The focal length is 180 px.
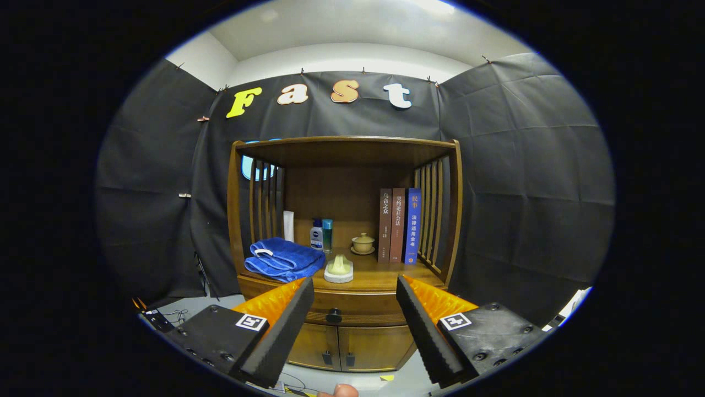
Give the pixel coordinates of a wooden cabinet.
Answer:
(346, 165)

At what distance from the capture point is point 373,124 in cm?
104.9

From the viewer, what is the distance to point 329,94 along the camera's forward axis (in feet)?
3.432

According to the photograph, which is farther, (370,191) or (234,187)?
(370,191)

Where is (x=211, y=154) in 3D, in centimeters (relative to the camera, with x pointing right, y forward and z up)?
(-108.7, 95.9, 44.2)

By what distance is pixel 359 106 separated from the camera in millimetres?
1050

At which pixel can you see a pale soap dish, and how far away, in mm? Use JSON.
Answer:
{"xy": [339, 269], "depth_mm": 410}

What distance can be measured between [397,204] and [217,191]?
1.187 m

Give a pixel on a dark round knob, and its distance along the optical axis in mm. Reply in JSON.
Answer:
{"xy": [333, 316], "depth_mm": 321}

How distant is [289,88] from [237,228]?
1.298m

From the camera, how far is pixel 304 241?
0.711 meters

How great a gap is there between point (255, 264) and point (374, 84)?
1459mm

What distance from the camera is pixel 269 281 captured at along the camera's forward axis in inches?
14.69

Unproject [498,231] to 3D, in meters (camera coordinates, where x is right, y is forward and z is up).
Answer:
(0.701, 0.687, -0.148)

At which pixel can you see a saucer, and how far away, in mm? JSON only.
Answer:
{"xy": [363, 251], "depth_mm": 615}

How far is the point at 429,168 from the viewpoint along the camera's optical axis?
534mm

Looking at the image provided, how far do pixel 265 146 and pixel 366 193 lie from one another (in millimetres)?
425

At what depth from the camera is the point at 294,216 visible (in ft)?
2.312

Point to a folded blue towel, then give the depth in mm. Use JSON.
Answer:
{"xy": [283, 259], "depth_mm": 415}

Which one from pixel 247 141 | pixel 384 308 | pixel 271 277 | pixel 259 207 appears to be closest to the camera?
pixel 384 308

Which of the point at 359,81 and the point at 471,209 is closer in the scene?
the point at 471,209

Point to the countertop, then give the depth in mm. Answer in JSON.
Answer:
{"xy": [380, 275], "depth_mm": 452}

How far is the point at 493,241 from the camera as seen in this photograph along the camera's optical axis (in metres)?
0.706
